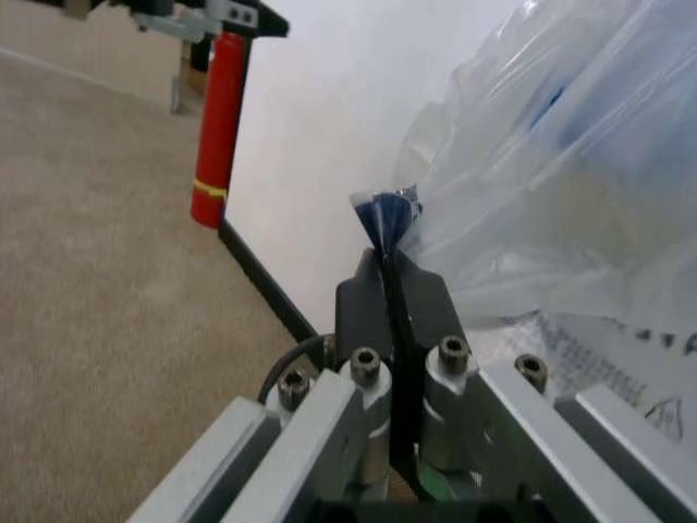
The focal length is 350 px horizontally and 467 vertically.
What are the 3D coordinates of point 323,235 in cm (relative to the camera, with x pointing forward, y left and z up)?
(72.0, 4.1, 4.2)

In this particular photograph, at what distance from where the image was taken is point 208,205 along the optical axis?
1.011 m

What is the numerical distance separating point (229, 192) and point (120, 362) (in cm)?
47.2

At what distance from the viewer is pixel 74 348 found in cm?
57.0

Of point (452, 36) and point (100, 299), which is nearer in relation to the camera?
point (452, 36)

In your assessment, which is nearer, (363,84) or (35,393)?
(35,393)

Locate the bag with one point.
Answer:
(557, 184)

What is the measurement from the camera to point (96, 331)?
2.001ft

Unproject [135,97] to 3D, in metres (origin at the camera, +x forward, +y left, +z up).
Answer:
(1.757, 1.045, 0.624)

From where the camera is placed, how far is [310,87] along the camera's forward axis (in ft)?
2.396

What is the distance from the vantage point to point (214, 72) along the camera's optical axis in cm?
92.9

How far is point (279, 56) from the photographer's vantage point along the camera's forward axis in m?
0.795

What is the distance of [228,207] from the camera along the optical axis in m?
0.974

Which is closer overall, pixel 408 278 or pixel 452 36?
pixel 408 278

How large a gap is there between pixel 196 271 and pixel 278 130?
0.322m

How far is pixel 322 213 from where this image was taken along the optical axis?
72.0cm

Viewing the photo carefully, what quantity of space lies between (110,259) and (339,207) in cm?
51.0

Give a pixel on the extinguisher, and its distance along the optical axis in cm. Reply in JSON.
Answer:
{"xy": [218, 131], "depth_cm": 95.7}

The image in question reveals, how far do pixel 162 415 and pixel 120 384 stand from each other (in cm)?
8.2
